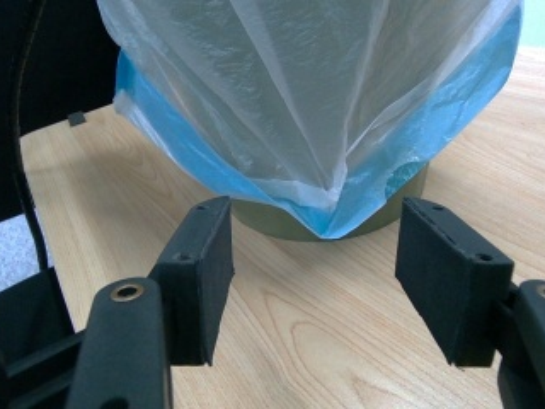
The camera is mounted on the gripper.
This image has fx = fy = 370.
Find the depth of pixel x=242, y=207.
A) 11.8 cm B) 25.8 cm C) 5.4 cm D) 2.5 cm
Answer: B
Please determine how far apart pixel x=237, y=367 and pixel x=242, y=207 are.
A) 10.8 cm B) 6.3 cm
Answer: A
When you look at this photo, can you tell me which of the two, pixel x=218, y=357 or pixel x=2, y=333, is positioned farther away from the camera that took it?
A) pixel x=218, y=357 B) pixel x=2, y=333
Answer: B
